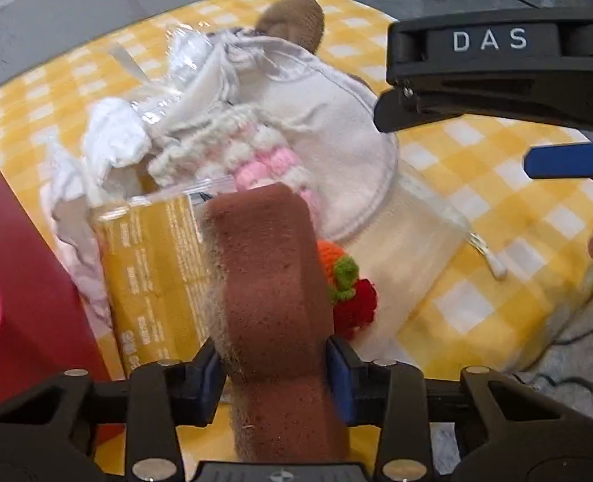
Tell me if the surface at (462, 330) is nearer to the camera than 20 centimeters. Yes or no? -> no
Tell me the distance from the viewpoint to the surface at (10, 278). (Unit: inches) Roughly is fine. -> about 5 inches
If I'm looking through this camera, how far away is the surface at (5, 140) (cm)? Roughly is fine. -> about 36 centimeters
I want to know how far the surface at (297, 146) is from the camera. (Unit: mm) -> about 279 millimeters
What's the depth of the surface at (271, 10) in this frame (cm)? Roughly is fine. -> about 29 centimeters
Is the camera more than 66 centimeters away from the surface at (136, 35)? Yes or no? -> no
